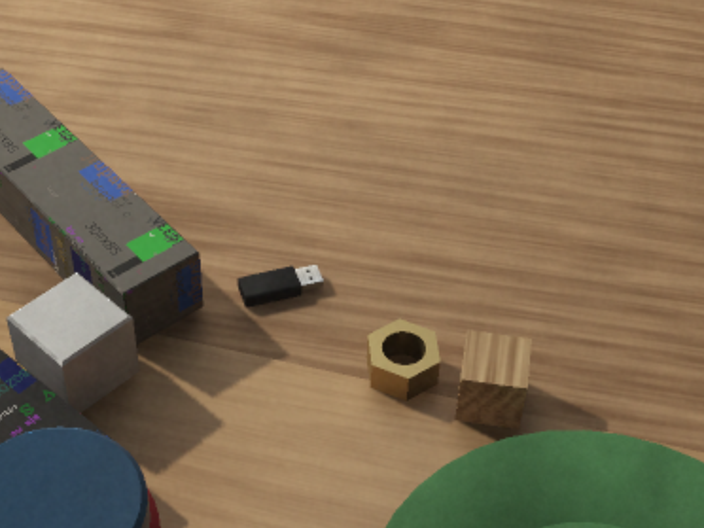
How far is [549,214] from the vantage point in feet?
2.427

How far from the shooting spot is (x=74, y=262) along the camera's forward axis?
0.667m

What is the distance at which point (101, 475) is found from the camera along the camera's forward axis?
46.3 cm

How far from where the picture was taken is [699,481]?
605 millimetres

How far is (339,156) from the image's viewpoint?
0.767 meters

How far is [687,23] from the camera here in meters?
0.863

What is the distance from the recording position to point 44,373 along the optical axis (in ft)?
2.055

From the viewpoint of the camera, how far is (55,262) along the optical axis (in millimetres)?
690
